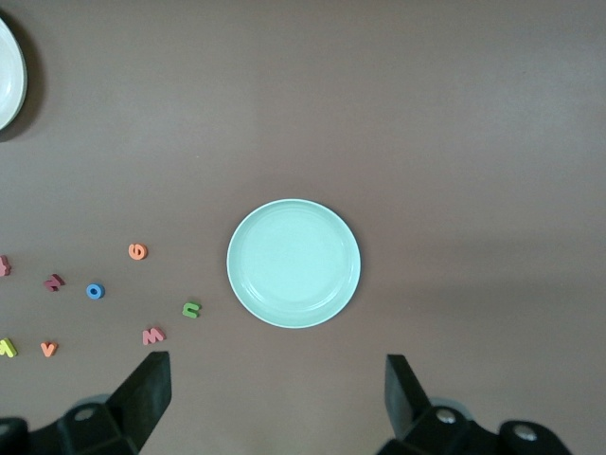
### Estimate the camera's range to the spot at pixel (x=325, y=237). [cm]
55.4 cm

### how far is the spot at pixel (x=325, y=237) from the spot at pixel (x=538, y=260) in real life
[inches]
12.7 in

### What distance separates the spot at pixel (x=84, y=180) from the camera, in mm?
567 mm

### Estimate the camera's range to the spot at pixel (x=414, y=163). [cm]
53.3 cm

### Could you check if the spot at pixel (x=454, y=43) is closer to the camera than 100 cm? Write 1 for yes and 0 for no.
1

